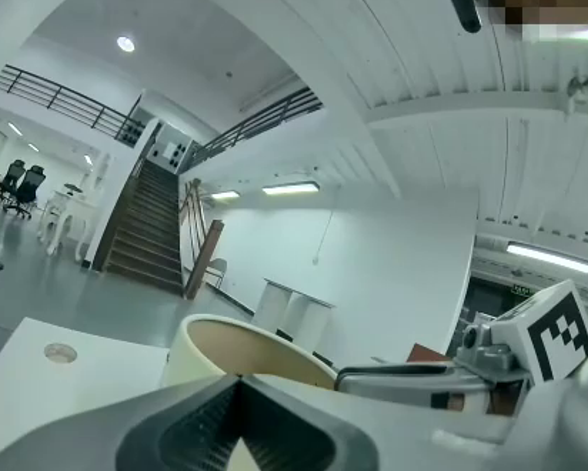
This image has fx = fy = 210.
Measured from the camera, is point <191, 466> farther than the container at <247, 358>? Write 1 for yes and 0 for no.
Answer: 0
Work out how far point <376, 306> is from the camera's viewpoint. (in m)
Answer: Approx. 2.455 m
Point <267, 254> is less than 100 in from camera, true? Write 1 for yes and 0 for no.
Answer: 0
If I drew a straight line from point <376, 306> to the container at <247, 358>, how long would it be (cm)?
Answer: Approx. 251.7 cm
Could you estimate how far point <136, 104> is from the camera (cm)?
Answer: Approx. 467.0 cm
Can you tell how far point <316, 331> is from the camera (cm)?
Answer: Approx. 235.6 cm
